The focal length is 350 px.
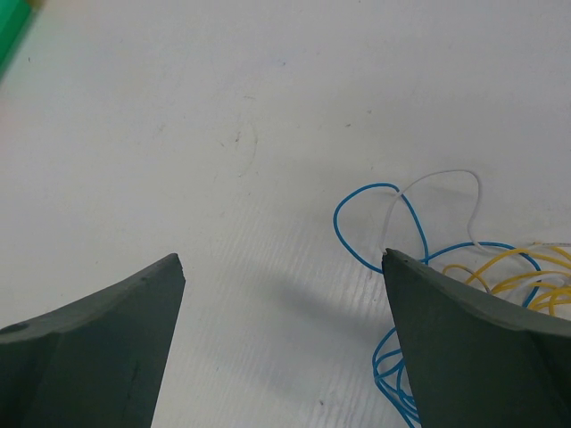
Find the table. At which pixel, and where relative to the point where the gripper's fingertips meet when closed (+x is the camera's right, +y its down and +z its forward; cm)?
(223, 107), offset (-5.2, -11.1, 13.8)

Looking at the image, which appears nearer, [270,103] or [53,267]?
[270,103]

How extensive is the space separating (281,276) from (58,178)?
0.815 ft

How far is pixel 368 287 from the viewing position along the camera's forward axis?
0.220 metres

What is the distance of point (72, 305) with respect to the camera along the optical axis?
0.092m

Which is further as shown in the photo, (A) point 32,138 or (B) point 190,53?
(A) point 32,138

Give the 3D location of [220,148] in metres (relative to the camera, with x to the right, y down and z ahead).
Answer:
(-0.054, -0.058, 0.278)

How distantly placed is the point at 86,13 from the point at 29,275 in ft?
0.936

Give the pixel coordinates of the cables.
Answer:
(336, 225)

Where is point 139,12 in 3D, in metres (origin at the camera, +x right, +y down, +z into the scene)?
(-0.152, -0.212, 0.350)

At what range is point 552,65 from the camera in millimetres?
220

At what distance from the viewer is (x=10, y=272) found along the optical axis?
32.5 cm

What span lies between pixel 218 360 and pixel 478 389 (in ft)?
0.638

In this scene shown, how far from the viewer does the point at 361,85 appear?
25.4 cm

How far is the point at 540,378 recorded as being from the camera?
0.194 feet

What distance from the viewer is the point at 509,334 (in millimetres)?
66

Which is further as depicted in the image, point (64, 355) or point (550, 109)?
point (550, 109)

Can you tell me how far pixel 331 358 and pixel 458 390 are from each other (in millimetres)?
138

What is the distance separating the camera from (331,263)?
0.230 metres
